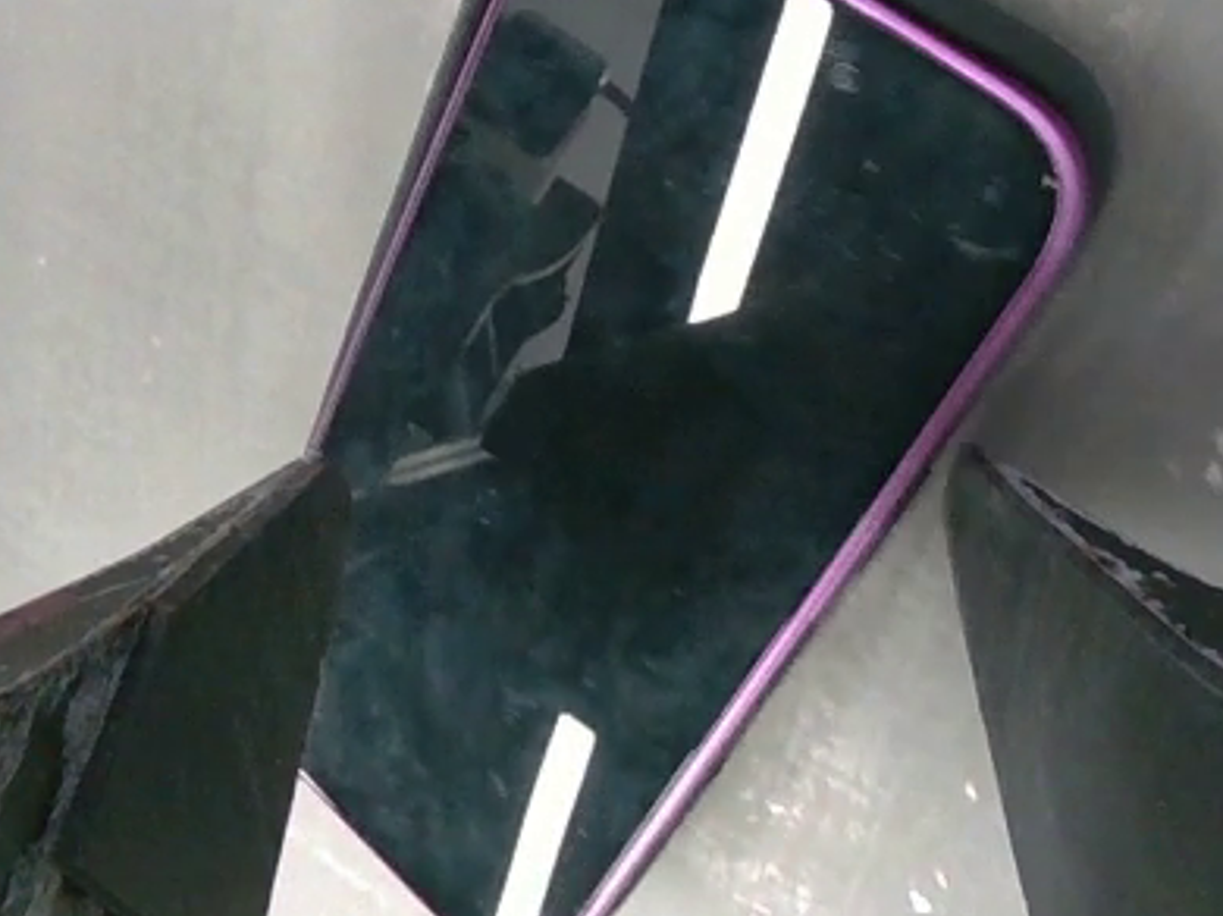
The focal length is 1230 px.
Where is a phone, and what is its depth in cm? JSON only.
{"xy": [741, 199], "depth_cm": 13.4}
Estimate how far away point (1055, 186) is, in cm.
11.8
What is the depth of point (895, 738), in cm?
16.6
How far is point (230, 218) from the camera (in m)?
0.191
